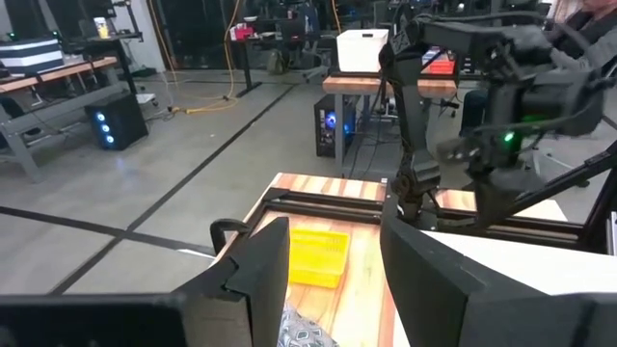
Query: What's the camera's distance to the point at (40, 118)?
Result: 300 centimetres
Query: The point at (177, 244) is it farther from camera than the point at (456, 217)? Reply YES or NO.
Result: YES
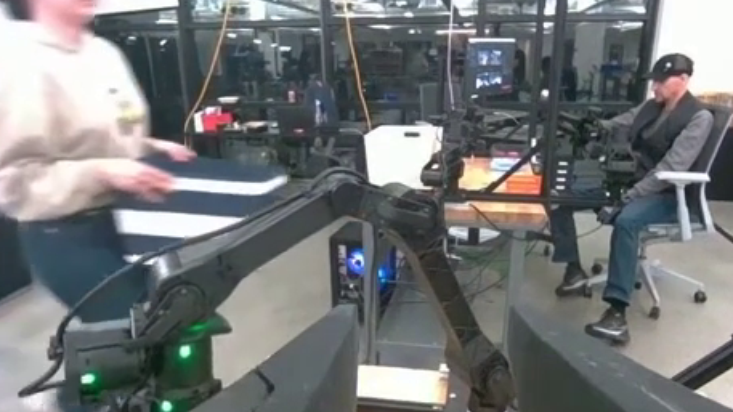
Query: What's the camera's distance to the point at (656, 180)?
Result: 235 centimetres
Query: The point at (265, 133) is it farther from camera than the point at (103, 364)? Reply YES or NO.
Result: YES
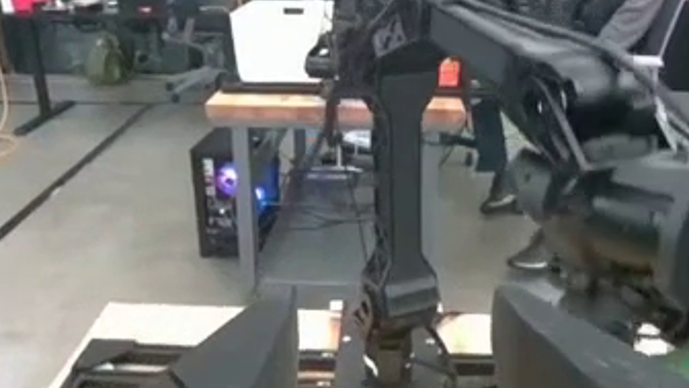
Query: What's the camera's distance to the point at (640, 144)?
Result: 41 centimetres
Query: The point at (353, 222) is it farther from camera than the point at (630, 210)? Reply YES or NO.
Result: YES
